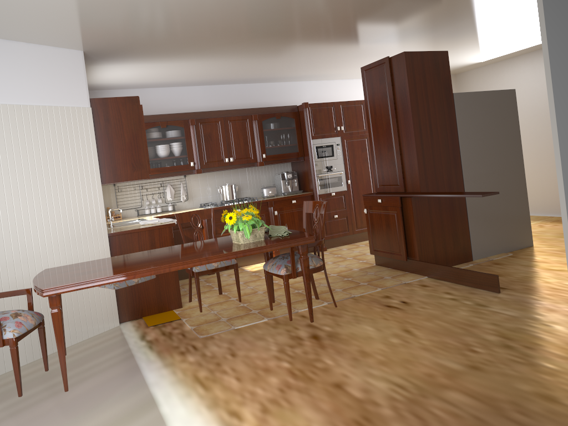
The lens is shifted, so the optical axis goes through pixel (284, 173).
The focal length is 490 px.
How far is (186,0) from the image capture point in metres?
3.41

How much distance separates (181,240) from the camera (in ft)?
19.4

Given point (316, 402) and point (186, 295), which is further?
point (186, 295)

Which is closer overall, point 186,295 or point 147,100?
point 186,295

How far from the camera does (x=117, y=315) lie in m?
4.35

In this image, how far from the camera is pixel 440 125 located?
4.96 metres

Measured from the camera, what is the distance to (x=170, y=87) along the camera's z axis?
652 centimetres

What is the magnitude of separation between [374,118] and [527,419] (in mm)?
3615

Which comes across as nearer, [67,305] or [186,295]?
[67,305]

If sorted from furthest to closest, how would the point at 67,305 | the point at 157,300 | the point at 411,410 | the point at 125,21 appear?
the point at 157,300, the point at 67,305, the point at 125,21, the point at 411,410

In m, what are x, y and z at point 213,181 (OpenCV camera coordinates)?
(-0.96, 0.10, 6.72)

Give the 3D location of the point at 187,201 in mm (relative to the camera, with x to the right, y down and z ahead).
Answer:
(-1294, 372, 6554)

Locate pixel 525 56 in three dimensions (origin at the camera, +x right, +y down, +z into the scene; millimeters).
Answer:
(3626, -1759, 7377)

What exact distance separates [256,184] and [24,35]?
3.83m

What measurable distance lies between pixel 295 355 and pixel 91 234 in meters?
2.12

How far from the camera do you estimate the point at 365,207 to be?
539 cm

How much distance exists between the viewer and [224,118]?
6340 mm

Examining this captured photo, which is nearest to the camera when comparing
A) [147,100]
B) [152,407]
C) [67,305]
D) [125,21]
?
[152,407]

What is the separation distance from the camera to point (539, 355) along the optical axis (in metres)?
2.74

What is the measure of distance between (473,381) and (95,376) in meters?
2.36

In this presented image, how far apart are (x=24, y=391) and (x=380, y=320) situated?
245 cm

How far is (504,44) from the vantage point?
644 centimetres

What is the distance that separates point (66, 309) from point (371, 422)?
274 centimetres
